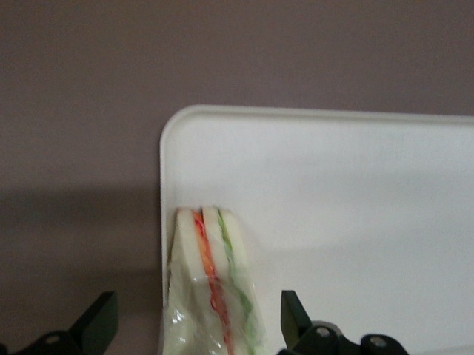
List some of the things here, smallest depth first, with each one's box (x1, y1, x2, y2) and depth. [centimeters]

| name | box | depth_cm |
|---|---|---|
| wrapped sandwich | [164, 207, 267, 355] | 18.7 |
| white tray | [160, 106, 474, 354] | 28.4 |

